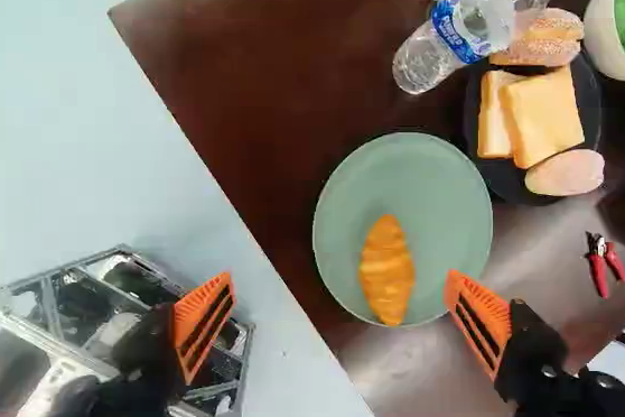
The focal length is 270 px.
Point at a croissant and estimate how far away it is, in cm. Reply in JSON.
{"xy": [388, 271], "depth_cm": 32.6}
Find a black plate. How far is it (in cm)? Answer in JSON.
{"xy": [588, 103], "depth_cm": 41.2}
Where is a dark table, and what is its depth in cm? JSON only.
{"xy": [250, 68], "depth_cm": 31.2}
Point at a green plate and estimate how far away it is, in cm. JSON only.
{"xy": [440, 186], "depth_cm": 37.3}
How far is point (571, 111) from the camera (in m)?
0.373
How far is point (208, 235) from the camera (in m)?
1.025
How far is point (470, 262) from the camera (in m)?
0.390
